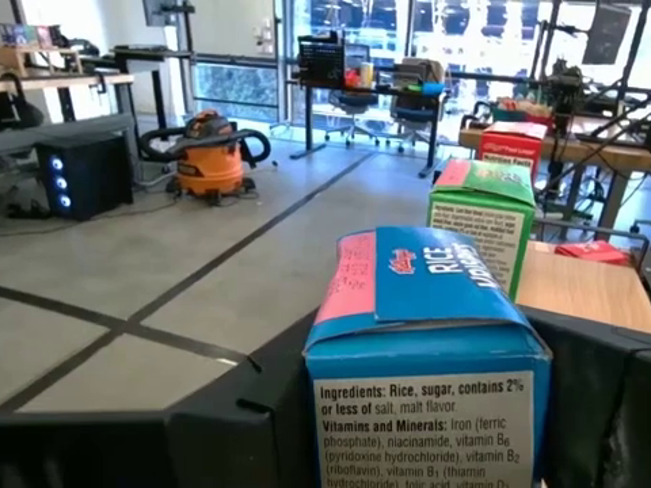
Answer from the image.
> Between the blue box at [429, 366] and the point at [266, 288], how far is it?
Approx. 2.28 meters
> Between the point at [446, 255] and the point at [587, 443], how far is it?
Approx. 0.05 meters
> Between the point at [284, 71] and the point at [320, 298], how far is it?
Approx. 3.44 meters
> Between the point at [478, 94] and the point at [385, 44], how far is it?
Approx. 1.06 meters
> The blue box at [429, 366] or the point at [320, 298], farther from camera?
The point at [320, 298]
